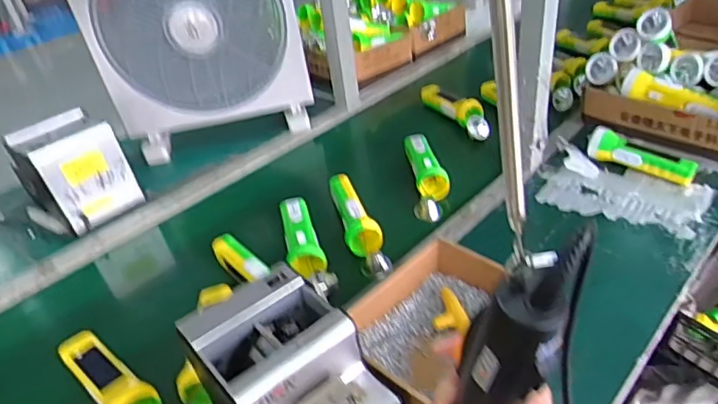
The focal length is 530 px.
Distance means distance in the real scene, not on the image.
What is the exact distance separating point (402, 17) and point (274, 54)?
0.407 meters

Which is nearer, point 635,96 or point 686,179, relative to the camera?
point 686,179

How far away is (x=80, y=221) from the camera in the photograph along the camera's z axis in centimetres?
88.5

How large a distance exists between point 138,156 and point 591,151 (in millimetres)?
835

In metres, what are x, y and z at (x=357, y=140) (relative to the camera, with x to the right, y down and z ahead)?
(0.001, -0.136, 1.208)

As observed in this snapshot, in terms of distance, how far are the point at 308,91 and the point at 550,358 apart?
0.866 m

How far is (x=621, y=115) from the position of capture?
0.898 meters

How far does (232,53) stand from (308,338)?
700 mm

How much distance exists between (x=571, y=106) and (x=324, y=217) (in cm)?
56.5

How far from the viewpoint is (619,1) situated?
56.44 inches

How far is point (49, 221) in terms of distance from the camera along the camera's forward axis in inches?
37.25

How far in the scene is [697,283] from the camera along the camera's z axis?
3.477 ft

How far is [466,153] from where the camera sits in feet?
3.206

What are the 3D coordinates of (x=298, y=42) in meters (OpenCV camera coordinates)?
(-0.111, -0.301, 1.039)

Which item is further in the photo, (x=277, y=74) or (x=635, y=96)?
(x=277, y=74)

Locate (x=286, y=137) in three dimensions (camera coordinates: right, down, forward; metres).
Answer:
(-0.142, -0.129, 1.095)

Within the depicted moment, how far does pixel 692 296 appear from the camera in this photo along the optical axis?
3.452 ft

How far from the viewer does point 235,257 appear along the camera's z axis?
75.9cm

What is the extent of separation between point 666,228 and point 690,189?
4.39 inches

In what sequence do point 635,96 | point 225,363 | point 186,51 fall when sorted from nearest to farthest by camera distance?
point 225,363 → point 635,96 → point 186,51

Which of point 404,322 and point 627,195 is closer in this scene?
point 404,322

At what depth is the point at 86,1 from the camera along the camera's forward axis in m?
0.956

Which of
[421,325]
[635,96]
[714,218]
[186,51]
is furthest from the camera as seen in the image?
[186,51]
